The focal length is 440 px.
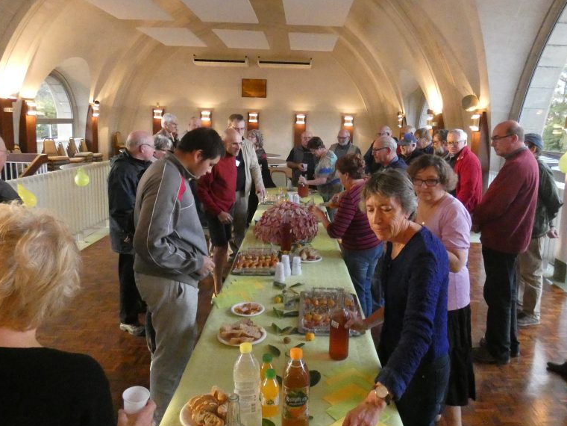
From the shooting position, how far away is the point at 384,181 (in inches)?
68.2

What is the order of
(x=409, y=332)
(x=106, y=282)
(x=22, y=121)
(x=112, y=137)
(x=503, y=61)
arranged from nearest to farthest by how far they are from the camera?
(x=409, y=332)
(x=106, y=282)
(x=503, y=61)
(x=22, y=121)
(x=112, y=137)

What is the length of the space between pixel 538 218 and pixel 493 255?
1011mm

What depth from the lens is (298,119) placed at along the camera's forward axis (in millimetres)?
15284

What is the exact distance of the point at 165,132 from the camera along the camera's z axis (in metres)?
6.02

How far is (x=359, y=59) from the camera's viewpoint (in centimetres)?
1399

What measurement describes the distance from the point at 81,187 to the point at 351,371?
6572 mm

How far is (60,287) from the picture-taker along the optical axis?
1.03m

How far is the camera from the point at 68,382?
91 centimetres

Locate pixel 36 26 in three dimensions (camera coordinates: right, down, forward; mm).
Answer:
(-4982, -3767, 8958)

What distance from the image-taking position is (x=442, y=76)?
353 inches

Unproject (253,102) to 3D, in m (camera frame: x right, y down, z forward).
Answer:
(-1.06, -3.91, 15.52)

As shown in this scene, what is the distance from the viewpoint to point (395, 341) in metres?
1.86

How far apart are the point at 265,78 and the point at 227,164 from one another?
11583 mm

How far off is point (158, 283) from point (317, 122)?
13605 mm

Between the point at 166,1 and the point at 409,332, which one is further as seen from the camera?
the point at 166,1

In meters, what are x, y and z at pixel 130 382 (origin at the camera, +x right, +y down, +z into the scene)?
(-1.10, 1.22, 3.33)

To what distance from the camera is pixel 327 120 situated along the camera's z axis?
15.5 m

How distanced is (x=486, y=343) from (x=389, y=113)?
11.3m

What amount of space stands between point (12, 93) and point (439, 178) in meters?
9.79

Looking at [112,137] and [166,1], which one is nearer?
[166,1]

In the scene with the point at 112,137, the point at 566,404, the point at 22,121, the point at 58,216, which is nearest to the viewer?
the point at 58,216

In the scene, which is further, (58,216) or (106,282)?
(106,282)
